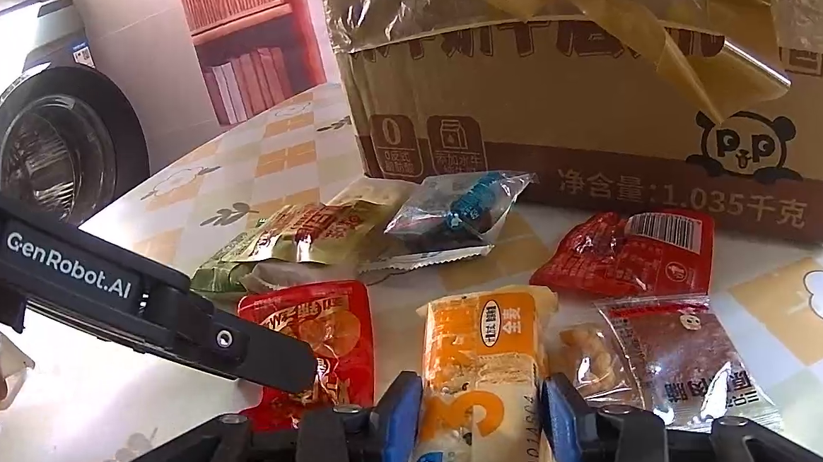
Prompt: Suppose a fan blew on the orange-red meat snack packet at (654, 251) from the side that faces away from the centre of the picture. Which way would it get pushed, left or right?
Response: Left.

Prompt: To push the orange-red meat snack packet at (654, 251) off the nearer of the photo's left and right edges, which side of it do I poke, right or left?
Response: Left.

